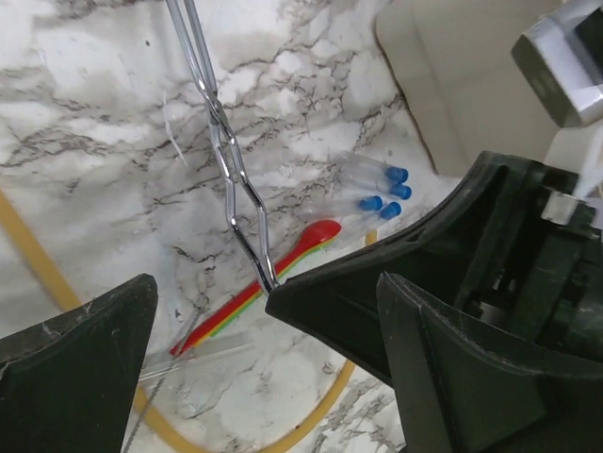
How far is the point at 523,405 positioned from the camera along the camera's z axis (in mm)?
63

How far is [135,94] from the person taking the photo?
20.2 centimetres

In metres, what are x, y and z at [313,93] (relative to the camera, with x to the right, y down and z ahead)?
(0.008, -0.093, 0.288)

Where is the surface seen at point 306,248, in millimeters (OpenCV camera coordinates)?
(3, 15, 277)

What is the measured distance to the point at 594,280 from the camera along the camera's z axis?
141mm

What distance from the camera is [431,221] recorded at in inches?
6.47

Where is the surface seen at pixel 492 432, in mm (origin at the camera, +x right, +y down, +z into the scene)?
(34, 36, 72)

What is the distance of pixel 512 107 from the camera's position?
0.967ft

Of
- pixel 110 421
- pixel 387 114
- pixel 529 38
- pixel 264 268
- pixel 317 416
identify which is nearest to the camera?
pixel 110 421

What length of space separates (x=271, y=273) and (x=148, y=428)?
4.39 inches

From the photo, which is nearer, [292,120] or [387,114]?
[292,120]

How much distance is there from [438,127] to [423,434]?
0.299 metres

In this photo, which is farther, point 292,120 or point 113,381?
point 292,120

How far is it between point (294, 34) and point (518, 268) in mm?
211

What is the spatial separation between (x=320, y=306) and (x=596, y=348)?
0.103 m

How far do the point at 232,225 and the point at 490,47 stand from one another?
0.204 meters

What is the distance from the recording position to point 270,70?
0.856 feet

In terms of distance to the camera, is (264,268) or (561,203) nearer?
(561,203)

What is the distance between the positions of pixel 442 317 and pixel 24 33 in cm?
19.7

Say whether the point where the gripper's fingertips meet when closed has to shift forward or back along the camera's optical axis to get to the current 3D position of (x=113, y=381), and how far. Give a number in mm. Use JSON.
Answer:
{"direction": "back", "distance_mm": 41}

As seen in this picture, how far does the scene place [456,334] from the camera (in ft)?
0.297

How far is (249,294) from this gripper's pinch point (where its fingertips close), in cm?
10.7

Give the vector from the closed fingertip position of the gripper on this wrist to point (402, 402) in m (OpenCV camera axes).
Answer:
(0.042, 0.032, -0.027)

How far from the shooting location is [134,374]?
123 mm

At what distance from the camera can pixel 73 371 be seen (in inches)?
3.37

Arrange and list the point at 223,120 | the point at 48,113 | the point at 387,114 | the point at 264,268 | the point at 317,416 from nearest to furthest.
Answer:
the point at 48,113, the point at 223,120, the point at 264,268, the point at 317,416, the point at 387,114

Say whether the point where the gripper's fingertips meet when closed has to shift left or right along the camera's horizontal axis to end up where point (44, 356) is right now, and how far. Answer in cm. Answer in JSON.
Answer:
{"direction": "left", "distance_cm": 3.7}
